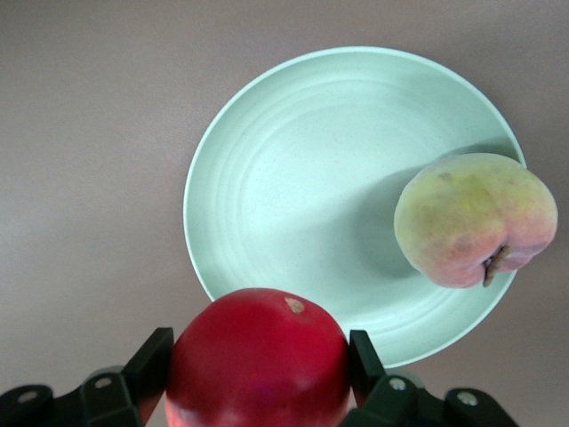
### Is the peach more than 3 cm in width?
Yes.

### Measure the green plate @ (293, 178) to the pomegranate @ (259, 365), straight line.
14.7 cm.

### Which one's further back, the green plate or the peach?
The green plate.

